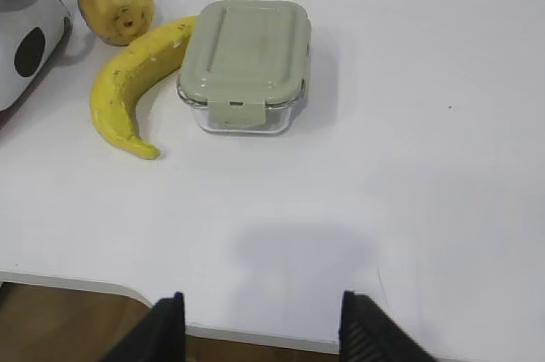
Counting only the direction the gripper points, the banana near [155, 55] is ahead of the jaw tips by 0.40 meters.
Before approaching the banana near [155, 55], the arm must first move 0.09 meters to the left and 0.02 meters up.
